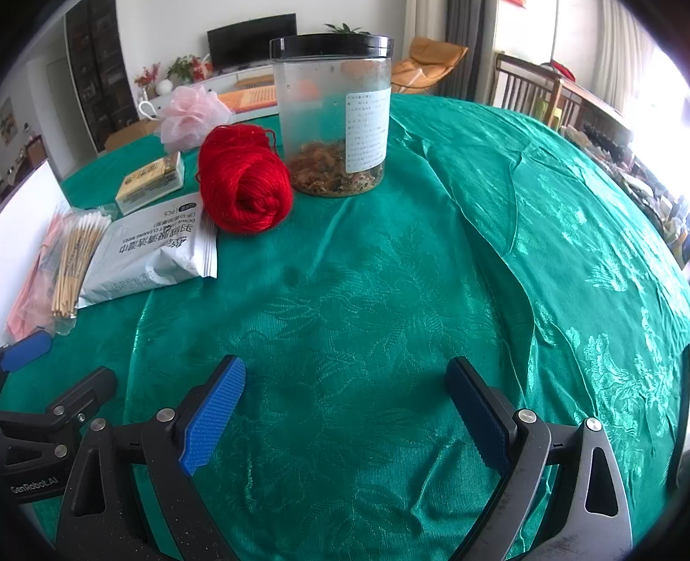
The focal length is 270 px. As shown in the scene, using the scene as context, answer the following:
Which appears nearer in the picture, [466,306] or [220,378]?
[220,378]

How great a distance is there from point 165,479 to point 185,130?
0.342 metres

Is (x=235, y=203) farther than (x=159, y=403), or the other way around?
(x=235, y=203)

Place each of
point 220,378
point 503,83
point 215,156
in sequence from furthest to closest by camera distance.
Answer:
point 503,83
point 215,156
point 220,378

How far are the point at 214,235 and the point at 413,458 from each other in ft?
0.546

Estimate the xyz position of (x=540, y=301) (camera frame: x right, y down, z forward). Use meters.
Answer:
(0.121, 0.012, 0.134)

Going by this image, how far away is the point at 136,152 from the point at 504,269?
53.3cm

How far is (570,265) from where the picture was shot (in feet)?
0.505

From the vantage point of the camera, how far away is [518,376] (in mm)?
105

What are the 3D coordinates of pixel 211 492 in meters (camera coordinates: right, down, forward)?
(-0.056, 0.089, 0.076)

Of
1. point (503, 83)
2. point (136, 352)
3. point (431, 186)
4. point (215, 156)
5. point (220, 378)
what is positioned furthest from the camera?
point (503, 83)

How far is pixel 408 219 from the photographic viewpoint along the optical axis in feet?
0.583

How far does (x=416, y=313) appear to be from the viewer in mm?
132

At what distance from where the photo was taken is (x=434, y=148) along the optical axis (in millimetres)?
252

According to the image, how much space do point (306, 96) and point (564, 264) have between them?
217mm

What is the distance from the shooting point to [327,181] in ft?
0.612

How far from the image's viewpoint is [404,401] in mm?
105

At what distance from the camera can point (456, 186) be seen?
204 millimetres

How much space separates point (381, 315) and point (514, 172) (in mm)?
239

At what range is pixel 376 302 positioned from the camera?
0.136 m

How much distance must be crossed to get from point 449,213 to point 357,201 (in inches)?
2.66

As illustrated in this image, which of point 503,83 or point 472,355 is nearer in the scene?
point 472,355

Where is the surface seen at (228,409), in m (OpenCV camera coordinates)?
(-0.045, 0.050, 0.089)
